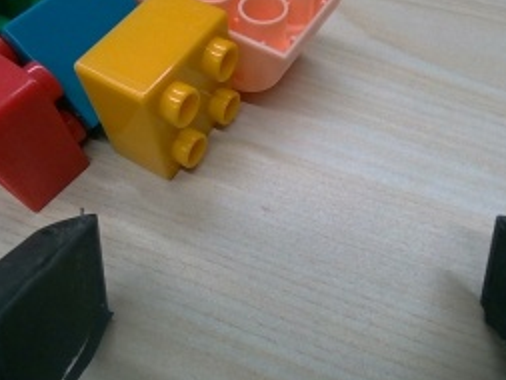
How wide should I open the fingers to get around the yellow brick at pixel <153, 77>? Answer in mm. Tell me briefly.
The yellow brick at pixel <153, 77>: about 40mm.
